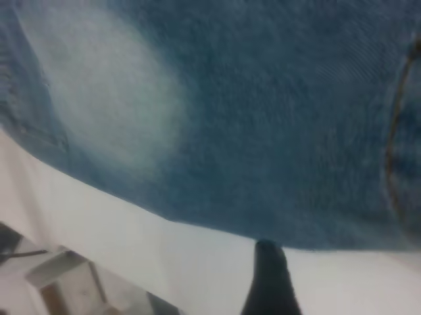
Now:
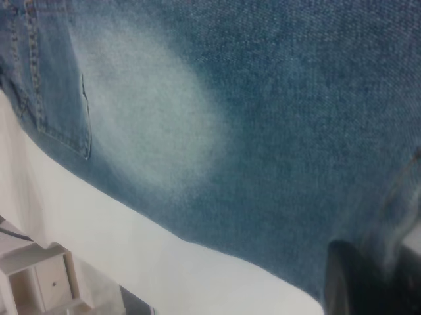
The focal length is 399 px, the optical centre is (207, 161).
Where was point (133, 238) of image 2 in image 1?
[126, 226]
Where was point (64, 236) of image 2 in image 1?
[65, 237]
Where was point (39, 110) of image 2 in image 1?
[17, 111]
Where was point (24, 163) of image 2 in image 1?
[17, 170]
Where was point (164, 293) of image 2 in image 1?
[163, 278]
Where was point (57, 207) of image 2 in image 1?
[53, 209]
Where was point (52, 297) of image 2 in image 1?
[84, 305]
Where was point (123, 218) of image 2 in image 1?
[113, 208]
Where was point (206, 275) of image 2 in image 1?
[198, 252]
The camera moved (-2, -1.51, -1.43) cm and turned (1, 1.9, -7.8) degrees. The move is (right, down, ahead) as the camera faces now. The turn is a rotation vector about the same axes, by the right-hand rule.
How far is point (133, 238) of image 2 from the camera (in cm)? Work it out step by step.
Match in image 1: (126, 226)
Lens distortion: small
Without the rotation = (126, 226) rotated by (-1, -1.9, 7.8) degrees = (103, 221)
Shift in x = 103 - 133 = -30 px
Pixels from centre = 103 - 207 = -104 px
Depth = (focal length * move right - pixels from centre * move ahead) / shift = (399 * (-2) - (-104) * (-1.43)) / (-30) = (-798 - 148.72) / (-30) = -946.72 / (-30) = 31.6 cm
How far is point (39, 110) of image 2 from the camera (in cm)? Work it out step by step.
Match in image 1: (17, 111)
Lens distortion: small
Without the rotation = (17, 111) rotated by (-1, -1.9, 7.8) degrees = (9, 91)
Shift in x = 9 - 39 = -30 px
Pixels from centre = 9 - 207 = -198 px
Depth = (focal length * move right - pixels from centre * move ahead) / shift = (399 * (-2) - (-198) * (-1.43)) / (-30) = (-798 - 283.14) / (-30) = -1081.14 / (-30) = 36.0 cm
